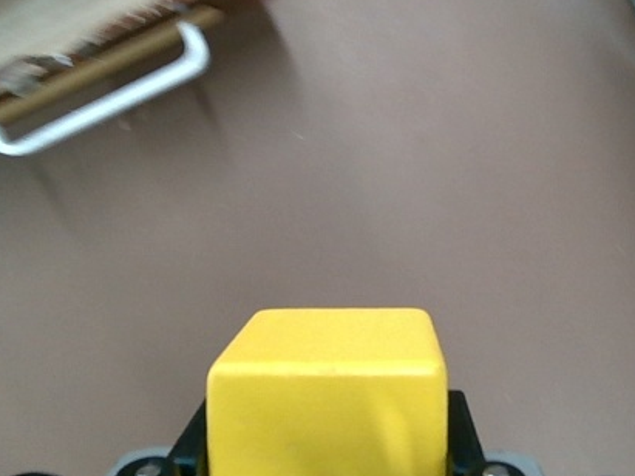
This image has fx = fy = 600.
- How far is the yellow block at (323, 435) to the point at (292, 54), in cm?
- Roughly 50.4 cm.
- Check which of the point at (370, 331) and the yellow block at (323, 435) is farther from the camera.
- The point at (370, 331).
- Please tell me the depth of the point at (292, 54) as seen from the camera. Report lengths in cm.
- Roughly 58.2 cm.
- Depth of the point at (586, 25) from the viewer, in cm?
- Roughly 56.6 cm.
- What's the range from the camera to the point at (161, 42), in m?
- Roughly 0.467 m.
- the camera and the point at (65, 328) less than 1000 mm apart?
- Yes.
